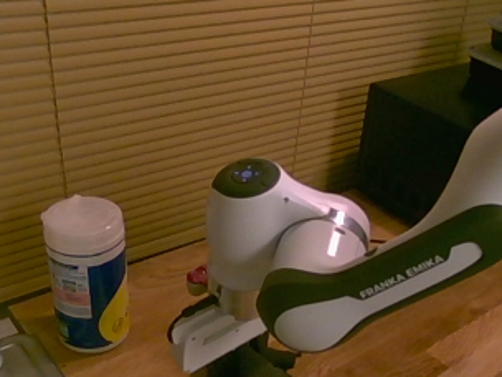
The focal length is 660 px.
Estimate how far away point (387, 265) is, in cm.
58.2
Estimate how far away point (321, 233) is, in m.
0.665
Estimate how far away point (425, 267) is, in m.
0.576
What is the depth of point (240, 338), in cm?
82.4
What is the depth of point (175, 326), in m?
0.756
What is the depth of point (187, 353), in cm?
77.5
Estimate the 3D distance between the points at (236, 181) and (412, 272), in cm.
20.5
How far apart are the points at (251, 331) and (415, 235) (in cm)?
31.7
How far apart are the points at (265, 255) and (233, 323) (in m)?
0.131
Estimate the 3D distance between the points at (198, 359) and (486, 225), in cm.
39.3
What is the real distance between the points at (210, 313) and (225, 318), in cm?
1.9
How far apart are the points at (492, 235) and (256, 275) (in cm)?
26.9
